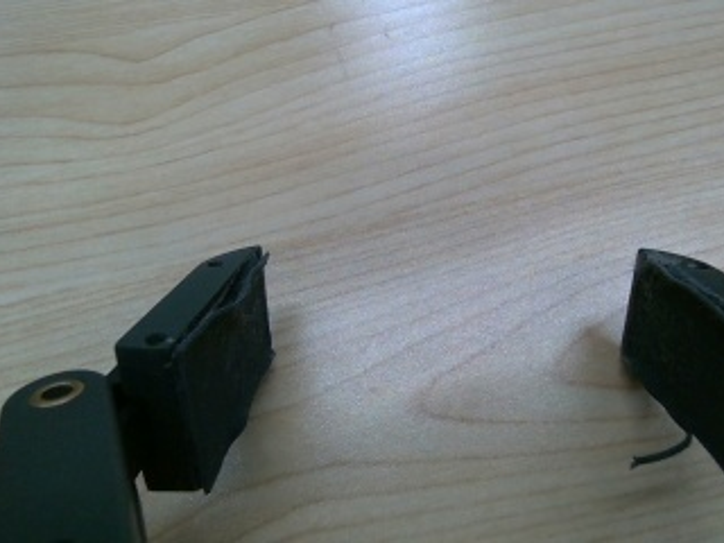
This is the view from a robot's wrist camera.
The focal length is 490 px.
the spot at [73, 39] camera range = 157 millimeters.
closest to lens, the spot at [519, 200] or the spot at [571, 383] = The spot at [571, 383].
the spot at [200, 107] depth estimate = 141 millimeters.
